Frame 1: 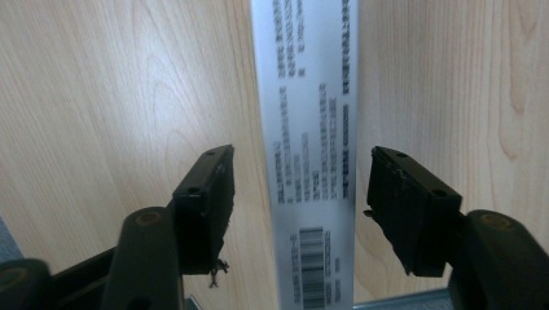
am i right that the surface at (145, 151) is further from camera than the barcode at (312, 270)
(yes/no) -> yes
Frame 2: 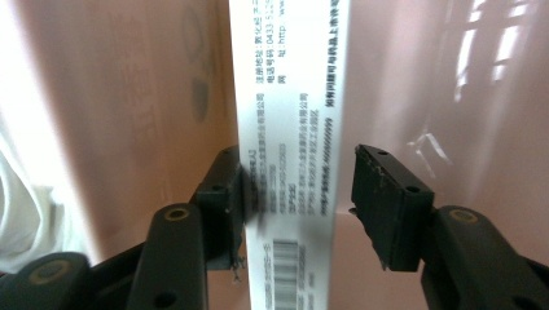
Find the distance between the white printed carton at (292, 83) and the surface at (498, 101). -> The distance of the white printed carton at (292, 83) from the surface at (498, 101) is about 14.0cm.
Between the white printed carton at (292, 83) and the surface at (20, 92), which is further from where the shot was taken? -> Comparing the surface at (20, 92) with the white printed carton at (292, 83), the object at greater depth is the surface at (20, 92).
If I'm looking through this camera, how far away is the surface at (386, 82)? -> Seen from the camera, the surface at (386, 82) lies at a depth of 15.5cm.
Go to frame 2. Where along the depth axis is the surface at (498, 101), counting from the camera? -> The distance between the lens and the surface at (498, 101) is 15.0cm.
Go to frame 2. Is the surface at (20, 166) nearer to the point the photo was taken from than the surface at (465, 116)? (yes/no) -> no
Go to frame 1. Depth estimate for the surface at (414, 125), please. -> From where the picture was taken, the surface at (414, 125) is about 18.6cm away.
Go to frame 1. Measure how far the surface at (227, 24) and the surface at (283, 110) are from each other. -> The actual distance between the surface at (227, 24) and the surface at (283, 110) is close to 10.0cm.
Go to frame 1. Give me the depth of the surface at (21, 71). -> The depth at the surface at (21, 71) is 15.8cm.
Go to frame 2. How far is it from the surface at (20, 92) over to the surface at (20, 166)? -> Measured point to point, the surface at (20, 92) and the surface at (20, 166) are 6.0cm apart.
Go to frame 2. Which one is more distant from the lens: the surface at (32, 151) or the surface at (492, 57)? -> Of the surface at (32, 151) and the surface at (492, 57), the camera is farther from the surface at (32, 151).
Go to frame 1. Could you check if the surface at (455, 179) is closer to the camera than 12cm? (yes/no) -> no
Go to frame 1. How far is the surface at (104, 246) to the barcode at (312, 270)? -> From the surface at (104, 246) to the barcode at (312, 270) it is 16.9cm.
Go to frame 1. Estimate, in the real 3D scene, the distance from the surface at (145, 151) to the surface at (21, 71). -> Taking depth into account, the surface at (145, 151) and the surface at (21, 71) are 7.9cm apart.
